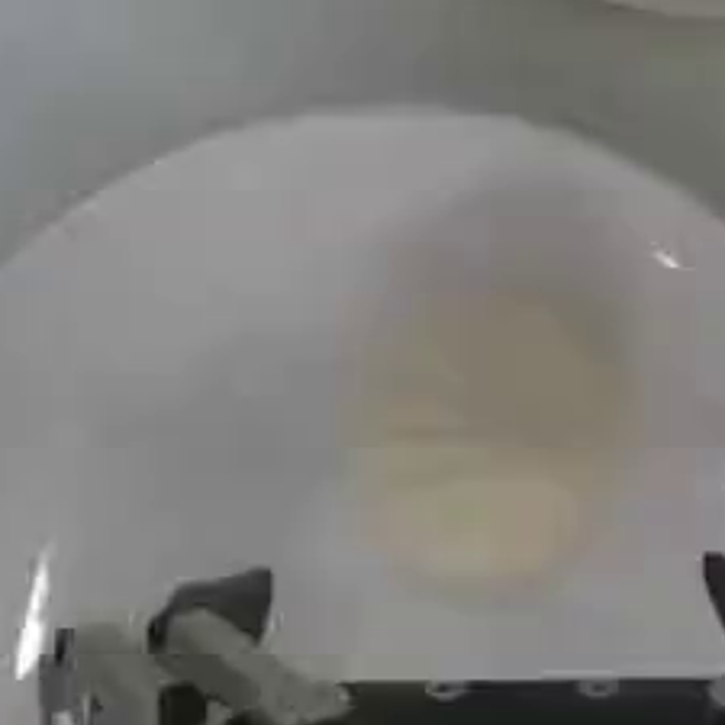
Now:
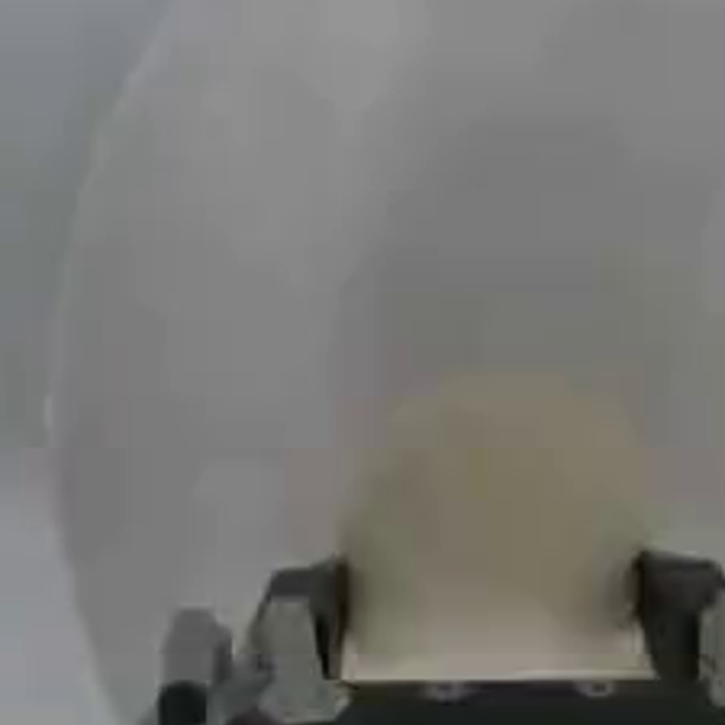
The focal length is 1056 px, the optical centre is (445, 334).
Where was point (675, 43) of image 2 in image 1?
[380, 366]
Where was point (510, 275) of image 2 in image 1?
[226, 554]
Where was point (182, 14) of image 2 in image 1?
out of view
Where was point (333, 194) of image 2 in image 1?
[70, 486]
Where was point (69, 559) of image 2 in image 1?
out of view
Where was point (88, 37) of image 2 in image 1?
out of view
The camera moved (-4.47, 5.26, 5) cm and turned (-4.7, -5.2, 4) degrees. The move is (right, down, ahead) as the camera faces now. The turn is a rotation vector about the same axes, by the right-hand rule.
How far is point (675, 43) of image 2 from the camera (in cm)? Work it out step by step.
Match in image 1: (380, 366)
Lens distortion: small
Without the rotation = (380, 366) rotated by (4.7, 5.2, -4) degrees = (475, 280)
Shift in y = 280 - 43 = 237 px
Pixels from centre = 280 - 334 = -54 px
Depth = (focal length · move down - pixels from centre · move ahead) / shift = (1056 · 5.26 - (-54) · 5) / 237 = (5554.56 - (-270)) / 237 = 5824.56 / 237 = 24.6 cm
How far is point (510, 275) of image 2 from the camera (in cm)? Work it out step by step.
Match in image 1: (226, 554)
Lens distortion: small
Without the rotation = (226, 554) rotated by (4.7, 5.2, -4) degrees = (339, 474)
Shift in y = 474 - 275 = 199 px
Pixels from centre = 474 - 334 = 140 px
Depth = (focal length · move down - pixels from centre · move ahead) / shift = (1056 · 5.26 - 140 · 5) / 199 = (5554.56 - 700) / 199 = 4854.56 / 199 = 24.4 cm
